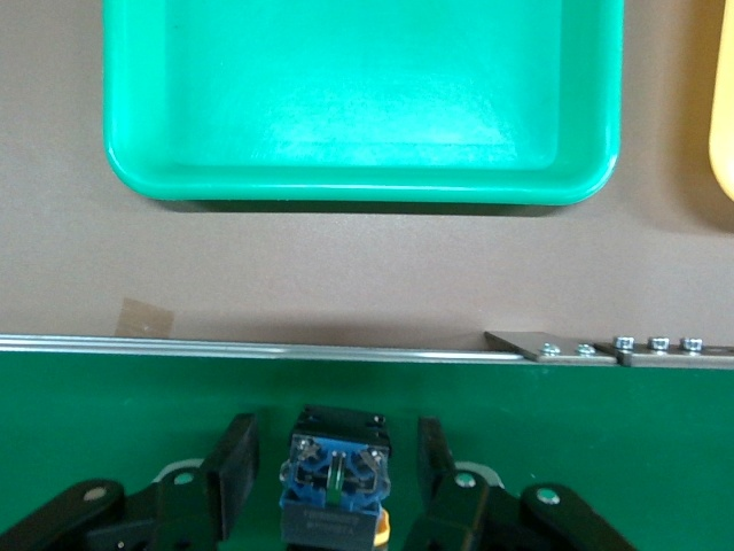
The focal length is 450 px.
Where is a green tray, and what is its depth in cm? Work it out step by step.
Position in the image: (356, 100)
Edges: (104, 102), (619, 102)
Size in the image = 619 - 104 = 515 px
Actual size ~ 25.2 cm
Distance from the camera = focal length * actual size / size in the image = 450 * 25.2 / 515 = 22.0 cm
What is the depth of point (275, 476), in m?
0.172
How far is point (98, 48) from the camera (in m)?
0.238
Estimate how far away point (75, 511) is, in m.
0.100
